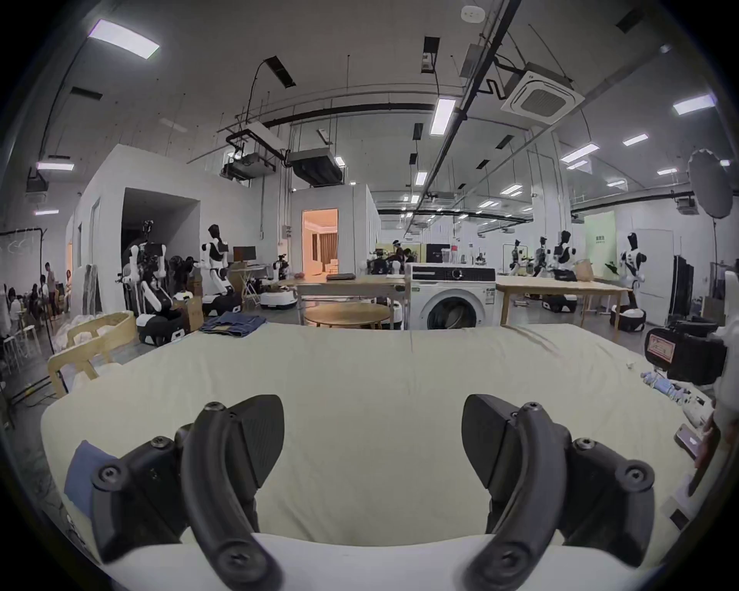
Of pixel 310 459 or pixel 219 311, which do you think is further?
pixel 219 311

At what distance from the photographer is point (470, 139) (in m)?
5.88

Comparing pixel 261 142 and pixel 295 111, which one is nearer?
pixel 261 142

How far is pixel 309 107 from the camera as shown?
418.9 centimetres

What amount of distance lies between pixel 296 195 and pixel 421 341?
21.583 feet

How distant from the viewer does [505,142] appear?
552.7cm

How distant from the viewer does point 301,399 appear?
0.45m

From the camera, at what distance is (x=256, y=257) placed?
5.24m

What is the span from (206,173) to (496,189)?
9373mm

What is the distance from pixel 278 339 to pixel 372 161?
9.06 m

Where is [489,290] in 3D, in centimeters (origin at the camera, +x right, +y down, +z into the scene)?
(79.2, -3.9, 131.6)

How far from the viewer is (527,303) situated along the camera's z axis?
155.71 inches

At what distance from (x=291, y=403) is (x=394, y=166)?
30.962 feet

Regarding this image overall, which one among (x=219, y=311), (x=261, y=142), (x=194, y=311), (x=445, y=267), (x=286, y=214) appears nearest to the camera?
(x=445, y=267)

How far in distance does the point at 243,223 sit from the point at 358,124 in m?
4.55

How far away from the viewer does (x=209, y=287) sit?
3977mm

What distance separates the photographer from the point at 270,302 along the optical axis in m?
3.64

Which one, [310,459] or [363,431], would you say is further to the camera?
[363,431]

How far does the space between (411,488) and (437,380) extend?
32.9cm

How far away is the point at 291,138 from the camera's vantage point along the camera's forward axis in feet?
16.10

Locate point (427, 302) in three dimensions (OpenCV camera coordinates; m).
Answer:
(0.368, 0.042, 1.376)

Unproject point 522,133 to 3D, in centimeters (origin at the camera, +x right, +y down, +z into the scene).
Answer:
(500.2, -532.7, 469.0)

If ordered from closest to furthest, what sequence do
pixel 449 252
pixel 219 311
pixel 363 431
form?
pixel 363 431, pixel 449 252, pixel 219 311
